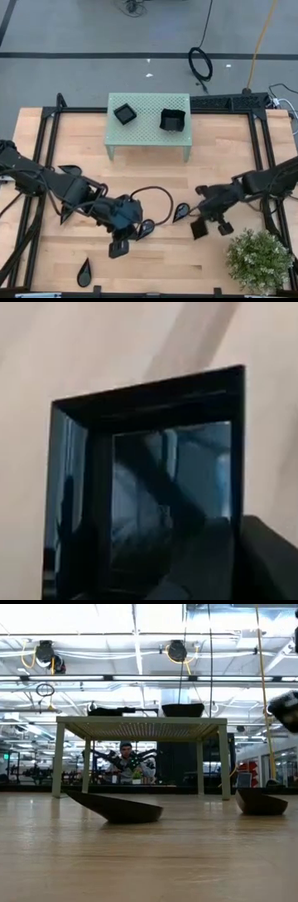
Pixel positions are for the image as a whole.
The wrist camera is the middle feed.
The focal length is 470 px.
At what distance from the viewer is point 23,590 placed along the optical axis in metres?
0.185

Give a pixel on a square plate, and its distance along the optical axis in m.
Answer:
(143, 499), 0.129 m

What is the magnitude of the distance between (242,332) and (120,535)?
4.58 inches

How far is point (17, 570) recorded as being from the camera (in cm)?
18.8

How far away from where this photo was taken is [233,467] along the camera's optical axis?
0.111m

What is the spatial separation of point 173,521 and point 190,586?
5.3cm

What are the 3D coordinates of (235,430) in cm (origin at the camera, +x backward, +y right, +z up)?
(-11.4, 2.1, 0.5)

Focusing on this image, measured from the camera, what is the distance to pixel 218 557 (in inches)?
3.19

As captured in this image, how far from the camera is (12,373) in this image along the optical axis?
0.222 metres

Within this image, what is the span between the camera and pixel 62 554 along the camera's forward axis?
5.06 inches

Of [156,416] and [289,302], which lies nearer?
[156,416]

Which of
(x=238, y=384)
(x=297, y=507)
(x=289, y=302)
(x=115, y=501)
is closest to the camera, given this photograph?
(x=238, y=384)

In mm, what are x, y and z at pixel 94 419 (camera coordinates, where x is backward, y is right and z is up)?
(-135, -15, 9)

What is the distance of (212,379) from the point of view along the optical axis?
0.371 feet

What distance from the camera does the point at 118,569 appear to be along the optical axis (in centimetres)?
12.9

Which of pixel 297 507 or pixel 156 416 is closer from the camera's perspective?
pixel 156 416

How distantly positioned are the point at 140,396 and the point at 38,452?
3.71 inches

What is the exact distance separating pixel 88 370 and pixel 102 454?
86 millimetres
